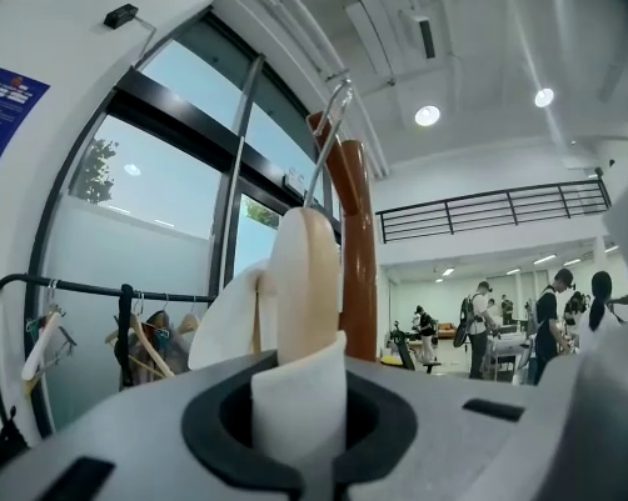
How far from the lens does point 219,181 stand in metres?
1.234

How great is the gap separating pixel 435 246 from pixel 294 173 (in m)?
3.532

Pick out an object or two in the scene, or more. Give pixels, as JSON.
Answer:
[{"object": "wooden hanger", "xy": [307, 272]}]

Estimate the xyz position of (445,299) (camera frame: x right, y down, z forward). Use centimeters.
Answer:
(430.1, 152.1, 546.9)

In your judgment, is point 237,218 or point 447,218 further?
point 447,218

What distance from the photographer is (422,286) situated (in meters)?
5.916

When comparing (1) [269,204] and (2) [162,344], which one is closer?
(2) [162,344]

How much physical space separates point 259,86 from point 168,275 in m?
2.382

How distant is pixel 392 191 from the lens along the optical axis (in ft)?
15.491

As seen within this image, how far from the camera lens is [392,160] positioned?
15.811ft

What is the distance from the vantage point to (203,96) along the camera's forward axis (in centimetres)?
109.6

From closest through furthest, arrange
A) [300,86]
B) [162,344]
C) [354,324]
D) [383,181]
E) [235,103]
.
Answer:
[354,324] → [162,344] → [235,103] → [300,86] → [383,181]

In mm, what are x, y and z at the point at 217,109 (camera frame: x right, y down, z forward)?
(-745, -1156, 1210)

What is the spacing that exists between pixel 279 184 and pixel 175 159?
0.900 m

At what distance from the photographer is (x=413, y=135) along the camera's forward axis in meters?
4.217

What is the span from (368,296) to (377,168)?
5264 millimetres

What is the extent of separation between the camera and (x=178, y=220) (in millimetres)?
936

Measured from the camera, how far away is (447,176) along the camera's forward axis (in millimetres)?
4092
